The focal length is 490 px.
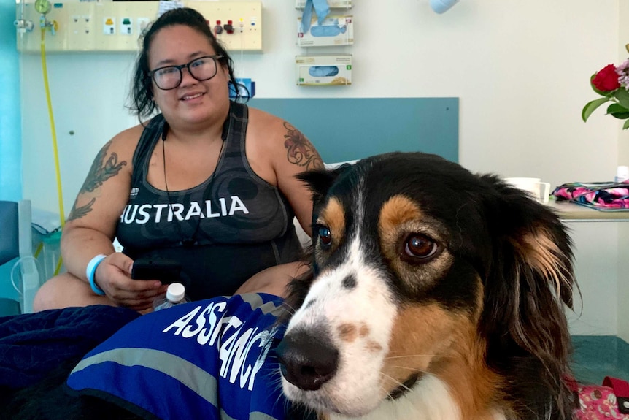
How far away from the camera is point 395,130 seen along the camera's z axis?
3051mm

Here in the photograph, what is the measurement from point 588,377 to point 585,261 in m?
1.02

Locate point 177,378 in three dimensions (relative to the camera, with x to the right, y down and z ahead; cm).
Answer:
(-28, 34, 98)

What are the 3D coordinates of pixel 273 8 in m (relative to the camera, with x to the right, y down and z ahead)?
(-0.25, -1.24, 3.01)

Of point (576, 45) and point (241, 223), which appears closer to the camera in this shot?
point (241, 223)

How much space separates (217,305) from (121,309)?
32 cm

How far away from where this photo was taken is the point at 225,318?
1162 mm

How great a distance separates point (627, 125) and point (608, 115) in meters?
1.05

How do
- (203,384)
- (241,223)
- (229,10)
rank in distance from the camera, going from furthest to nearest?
(229,10) → (241,223) → (203,384)

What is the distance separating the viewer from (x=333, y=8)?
2.95 metres

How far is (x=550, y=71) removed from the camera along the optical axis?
3.01 m

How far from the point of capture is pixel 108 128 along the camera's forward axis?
318 centimetres

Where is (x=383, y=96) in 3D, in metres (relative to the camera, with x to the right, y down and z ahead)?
(0.43, -0.71, 3.05)

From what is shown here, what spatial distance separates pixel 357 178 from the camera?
3.32 ft

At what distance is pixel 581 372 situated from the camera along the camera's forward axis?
1436 millimetres

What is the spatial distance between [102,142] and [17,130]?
475mm

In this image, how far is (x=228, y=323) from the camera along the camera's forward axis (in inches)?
45.1

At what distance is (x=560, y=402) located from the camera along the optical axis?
39.0 inches

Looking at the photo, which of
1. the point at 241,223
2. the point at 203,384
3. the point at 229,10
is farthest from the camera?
the point at 229,10

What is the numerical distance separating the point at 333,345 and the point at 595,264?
280cm

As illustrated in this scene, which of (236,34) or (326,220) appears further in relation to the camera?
(236,34)

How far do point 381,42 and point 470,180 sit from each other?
225cm

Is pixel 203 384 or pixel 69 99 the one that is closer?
pixel 203 384
